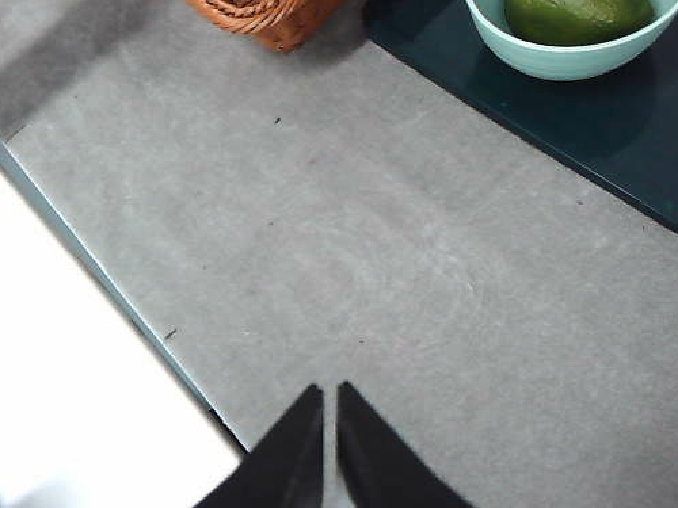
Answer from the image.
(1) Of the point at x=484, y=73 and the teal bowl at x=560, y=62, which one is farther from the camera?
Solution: The point at x=484, y=73.
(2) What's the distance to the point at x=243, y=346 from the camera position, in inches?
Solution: 13.9 in.
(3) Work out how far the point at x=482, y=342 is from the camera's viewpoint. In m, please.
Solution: 0.323 m.
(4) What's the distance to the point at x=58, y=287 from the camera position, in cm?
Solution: 39.7 cm.
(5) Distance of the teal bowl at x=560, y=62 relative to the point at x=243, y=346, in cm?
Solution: 23.1 cm.
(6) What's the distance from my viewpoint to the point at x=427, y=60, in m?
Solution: 0.396 m.
